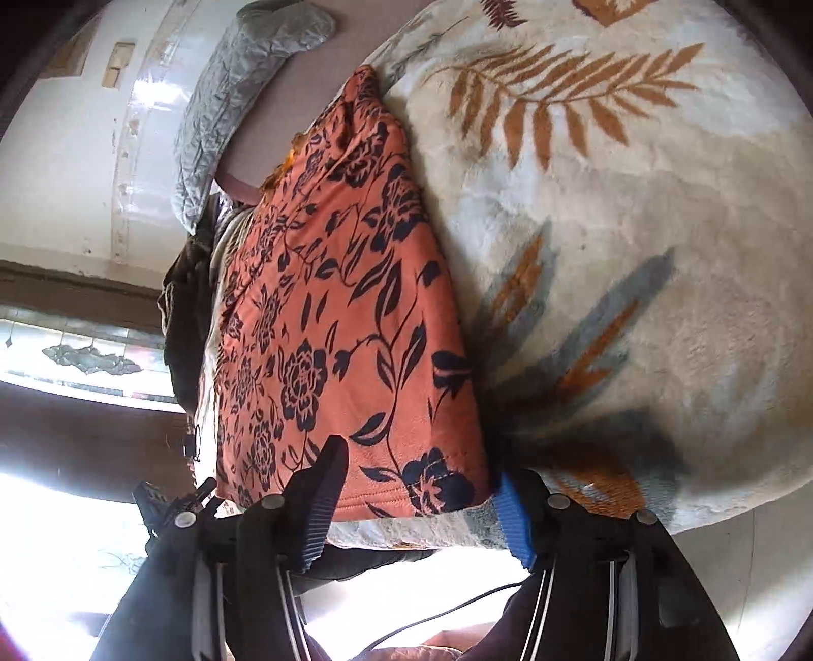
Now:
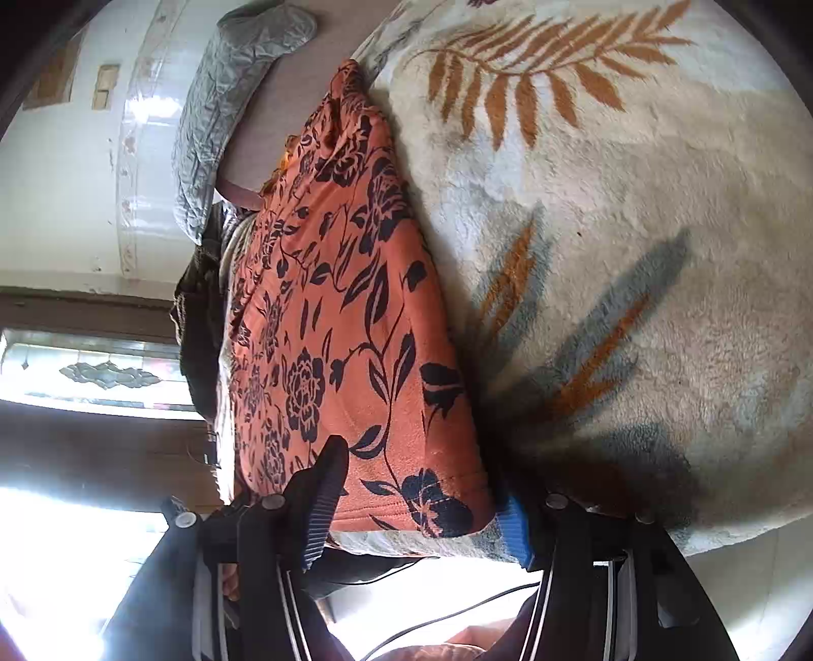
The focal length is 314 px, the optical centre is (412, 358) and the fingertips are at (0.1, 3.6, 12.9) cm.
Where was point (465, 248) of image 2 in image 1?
[479, 253]
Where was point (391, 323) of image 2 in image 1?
[402, 316]
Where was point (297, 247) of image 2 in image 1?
[301, 242]
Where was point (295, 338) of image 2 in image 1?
[295, 330]
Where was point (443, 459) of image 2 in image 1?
[449, 438]
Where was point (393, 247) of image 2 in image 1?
[408, 247]
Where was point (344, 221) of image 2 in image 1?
[355, 220]
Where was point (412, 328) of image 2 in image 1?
[425, 320]
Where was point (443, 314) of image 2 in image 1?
[455, 309]
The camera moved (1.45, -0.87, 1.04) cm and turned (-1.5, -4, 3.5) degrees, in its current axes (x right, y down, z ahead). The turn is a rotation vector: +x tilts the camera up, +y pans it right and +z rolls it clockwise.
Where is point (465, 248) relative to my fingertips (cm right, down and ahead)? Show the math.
Match in image 1: (479, 253)
Lens distortion: small
With the camera's turn undone = (479, 253) rotated by (1.5, 4, -3.5) degrees = (496, 237)
Shift in x = 496 - 465 = 31 px
Pixels from centre = 496 - 412 = 84 px
Depth = (focal length * move right - pixels from centre * move ahead) / shift = (314 * 1.45 - 84 * 1.04) / 31 = (455.3 - 87.36) / 31 = 367.94 / 31 = 11.9 cm
Right of the camera: about 2.1 cm
Down from the camera: about -4.4 cm
Offset = (right, down, depth) - fingertips = (2.1, -4.4, 11.9) - (0.1, 3.6, 12.9) = (2.0, -8.0, -1.0) cm
Between the fingers? no
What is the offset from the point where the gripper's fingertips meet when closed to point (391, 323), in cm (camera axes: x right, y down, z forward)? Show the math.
Match in image 1: (402, 316)
Lens distortion: small
With the camera's turn undone = (402, 316) rotated by (1.5, 4, -3.5) degrees = (421, 308)
Shift in x = 421 - 391 = 30 px
Pixels from centre = 421 - 412 = 9 px
Depth = (focal length * move right - pixels from centre * move ahead) / shift = (314 * 1.45 - 9 * 1.04) / 30 = (455.3 - 9.36) / 30 = 445.94 / 30 = 14.9 cm
Right of the camera = (x - centre x) * depth / focal length = (391 - 412) * 14.9 / 314 = -1.0 cm
Down from the camera = (y - centre y) * depth / focal length = (323 - 358) * 14.9 / 314 = -1.7 cm
Offset = (right, down, depth) - fingertips = (-1.0, -1.7, 14.9) - (0.1, 3.6, 12.9) = (-1.1, -5.3, 2.0) cm
Between the fingers? no
